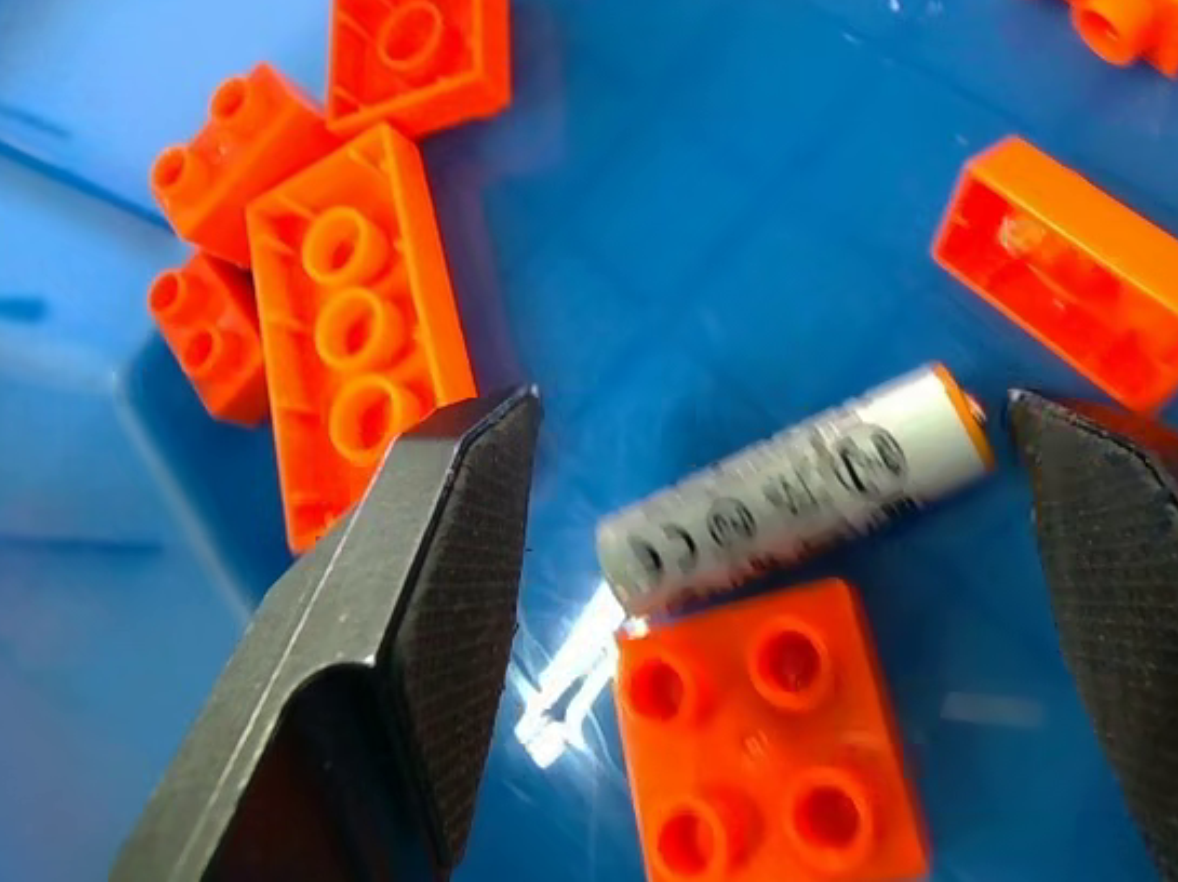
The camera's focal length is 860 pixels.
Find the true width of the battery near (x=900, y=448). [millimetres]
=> 14 mm
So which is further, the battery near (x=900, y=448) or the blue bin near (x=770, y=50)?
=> The blue bin
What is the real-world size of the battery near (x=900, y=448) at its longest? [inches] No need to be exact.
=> 2 in
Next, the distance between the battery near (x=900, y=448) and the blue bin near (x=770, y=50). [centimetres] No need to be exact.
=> 7 cm
